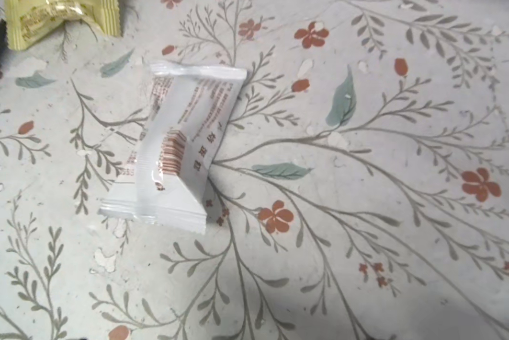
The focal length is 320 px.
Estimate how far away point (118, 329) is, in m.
0.155
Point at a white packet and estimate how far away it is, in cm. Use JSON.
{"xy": [156, 190], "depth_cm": 14.7}
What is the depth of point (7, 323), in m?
0.169
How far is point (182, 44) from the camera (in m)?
0.196
